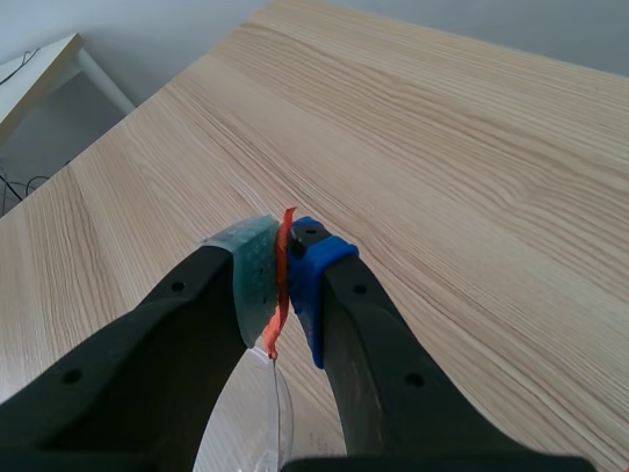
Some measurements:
depth gap the surface at (587, 283) vs the surface at (570, 421) ... 3 centimetres
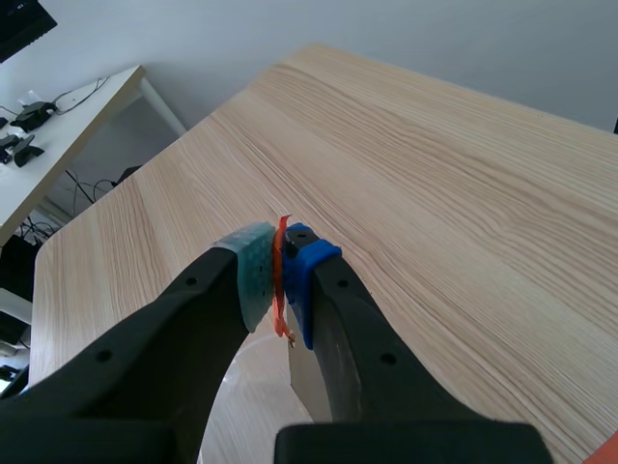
depth gap the surface at (568, 62) vs the surface at (443, 175) ... 38 centimetres
